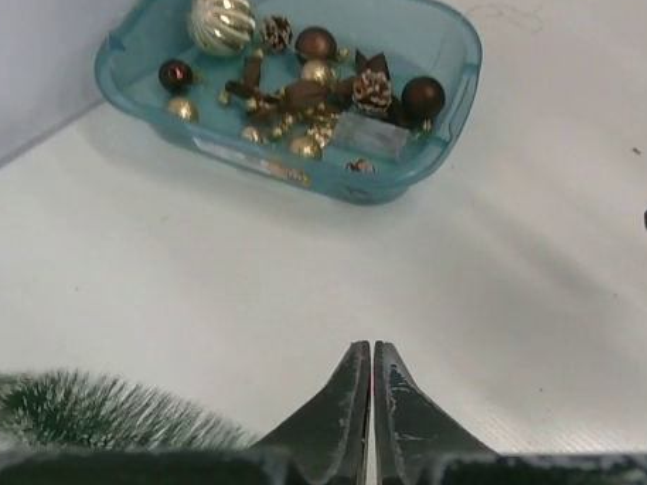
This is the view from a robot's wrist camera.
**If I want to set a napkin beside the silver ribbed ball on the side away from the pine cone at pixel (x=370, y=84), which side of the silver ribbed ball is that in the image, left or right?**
left

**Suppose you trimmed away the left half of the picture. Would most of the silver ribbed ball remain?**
no

